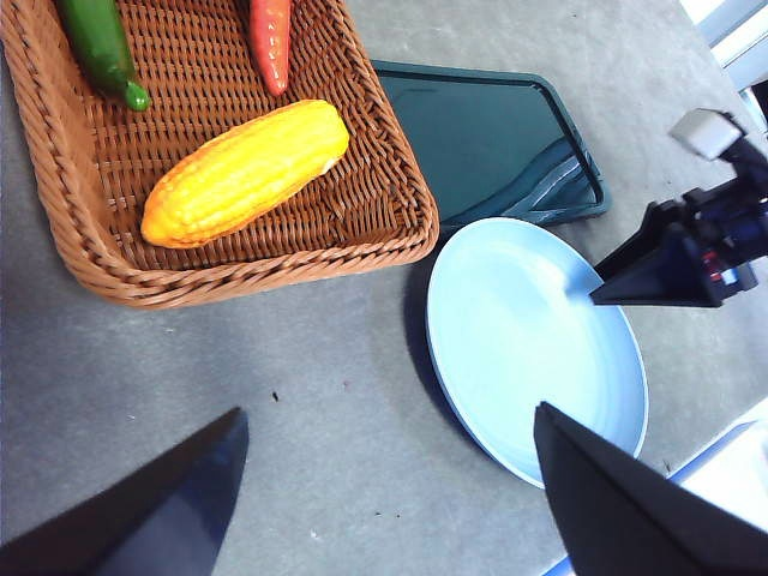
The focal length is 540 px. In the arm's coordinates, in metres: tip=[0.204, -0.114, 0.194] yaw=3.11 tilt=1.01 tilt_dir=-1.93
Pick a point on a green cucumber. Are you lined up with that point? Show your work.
Green cucumber: pixel (103, 48)
Where the gripper would land, going straight down: (224, 535)
Error right in the image ≈ -0.111 m
Error up in the image ≈ 0.221 m
Image right, in the arm's axes = (cos(yaw), sin(yaw)) = (cos(3.11), sin(3.11)) = (-1.000, 0.032)
Image up, in the arm's axes = (-sin(yaw), cos(yaw)) = (-0.032, -1.000)
Move = error right * image right + error up * image up = -0.111 * (-1.000, 0.032) + 0.221 * (-0.032, -1.000) = (0.104, -0.225) m
Goal = tip + move = (0.204, -0.114) + (0.104, -0.225) = (0.308, -0.339) m
Length of the move = sqrt(0.104^2 + (-0.225)^2) = 0.248 m
Lined up (within 0.02 m)? 0.248 >= 0.02, so no
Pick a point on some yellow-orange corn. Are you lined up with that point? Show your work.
Yellow-orange corn: pixel (245, 173)
Where the gripper would land, going straight down: (224, 535)
Error right in the image ≈ -0.030 m (as if seen from straight overhead; perspective puts the point's pixel right of the landing spot)
Error up in the image ≈ 0.159 m
Image right, in the arm's axes = (cos(yaw), sin(yaw)) = (cos(3.11), sin(3.11)) = (-1.000, 0.032)
Image up, in the arm's axes = (-sin(yaw), cos(yaw)) = (-0.032, -1.000)
Move = error right * image right + error up * image up = -0.030 * (-1.000, 0.032) + 0.159 * (-0.032, -1.000) = (0.025, -0.160) m
Goal = tip + move = (0.204, -0.114) + (0.025, -0.160) = (0.229, -0.274) m
Length of the move = sqrt(0.025^2 + (-0.160)^2) = 0.162 m
Lined up (within 0.02 m)? 0.162 >= 0.02, so no
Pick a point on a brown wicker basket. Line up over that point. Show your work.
Brown wicker basket: pixel (275, 270)
Where the gripper would land, going straight down: (224, 535)
Error right in the image ≈ -0.009 m (as if seen from straight overhead; perspective puts the point's pixel right of the landing spot)
Error up in the image ≈ 0.103 m
Image right, in the arm's axes = (cos(yaw), sin(yaw)) = (cos(3.11), sin(3.11)) = (-1.000, 0.032)
Image up, in the arm's axes = (-sin(yaw), cos(yaw)) = (-0.032, -1.000)
Move = error right * image right + error up * image up = -0.009 * (-1.000, 0.032) + 0.103 * (-0.032, -1.000) = (0.006, -0.103) m
Goal = tip + move = (0.204, -0.114) + (0.006, -0.103) = (0.210, -0.217) m
Length of the move = sqrt(0.006^2 + (-0.103)^2) = 0.103 m
Lined up before moving (within 0.02 m)? 0.103 >= 0.02, so no
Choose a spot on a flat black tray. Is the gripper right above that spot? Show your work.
Flat black tray: pixel (480, 133)
Where the gripper would land, going straight down: (224, 535)
Error right in the image ≈ 0.167 m
Error up in the image ≈ 0.336 m
Image right, in the arm's axes = (cos(yaw), sin(yaw)) = (cos(3.11), sin(3.11)) = (-1.000, 0.032)
Image up, in the arm's axes = (-sin(yaw), cos(yaw)) = (-0.032, -1.000)
Move = error right * image right + error up * image up = 0.167 * (-1.000, 0.032) + 0.336 * (-0.032, -1.000) = (-0.178, -0.331) m
Goal = tip + move = (0.204, -0.114) + (-0.178, -0.331) = (0.026, -0.445) m
Length of the move = sqrt((-0.178)^2 + (-0.331)^2) = 0.376 m
Lined up (within 0.02 m)? 0.376 >= 0.02, so no
